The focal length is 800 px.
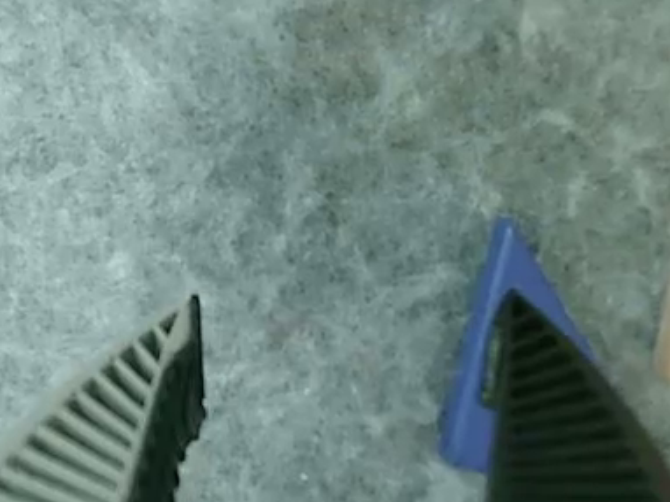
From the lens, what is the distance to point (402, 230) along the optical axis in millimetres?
147

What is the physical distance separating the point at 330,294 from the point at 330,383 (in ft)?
0.06

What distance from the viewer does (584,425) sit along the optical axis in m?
0.10

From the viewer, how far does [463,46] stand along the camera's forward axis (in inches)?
5.57

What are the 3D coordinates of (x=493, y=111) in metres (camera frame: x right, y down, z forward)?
(0.028, -0.025, 0.145)

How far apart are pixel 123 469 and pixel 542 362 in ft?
0.19

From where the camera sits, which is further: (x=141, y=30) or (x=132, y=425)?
(x=141, y=30)

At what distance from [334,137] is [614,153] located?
51mm

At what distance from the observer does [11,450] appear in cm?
9.1

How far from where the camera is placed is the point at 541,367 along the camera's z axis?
112mm

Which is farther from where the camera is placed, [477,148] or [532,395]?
[477,148]

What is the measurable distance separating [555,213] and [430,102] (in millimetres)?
31

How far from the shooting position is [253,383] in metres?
0.15

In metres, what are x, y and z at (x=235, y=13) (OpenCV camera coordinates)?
(-0.017, -0.041, 0.136)

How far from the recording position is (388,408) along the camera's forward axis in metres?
0.15

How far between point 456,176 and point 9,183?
8.0 centimetres

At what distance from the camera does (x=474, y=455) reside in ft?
0.49

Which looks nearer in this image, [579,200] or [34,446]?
[34,446]

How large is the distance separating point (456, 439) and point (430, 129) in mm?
57

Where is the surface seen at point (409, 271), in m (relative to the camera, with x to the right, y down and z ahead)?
(0.014, 0.004, 0.148)

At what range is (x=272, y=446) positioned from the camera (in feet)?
0.50
